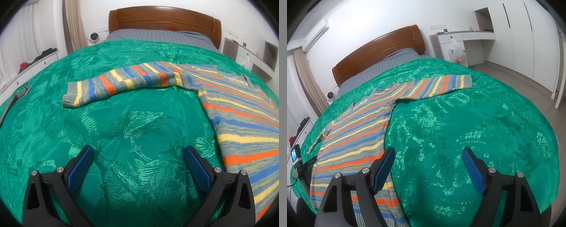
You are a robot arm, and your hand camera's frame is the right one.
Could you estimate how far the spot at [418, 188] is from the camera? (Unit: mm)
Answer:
123 millimeters
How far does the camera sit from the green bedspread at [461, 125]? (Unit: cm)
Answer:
18.3 centimeters
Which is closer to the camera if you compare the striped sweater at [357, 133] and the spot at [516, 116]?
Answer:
The spot at [516, 116]
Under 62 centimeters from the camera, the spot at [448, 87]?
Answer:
Yep
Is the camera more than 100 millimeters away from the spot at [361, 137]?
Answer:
Yep
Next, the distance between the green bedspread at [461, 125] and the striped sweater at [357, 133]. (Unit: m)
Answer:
0.276 meters
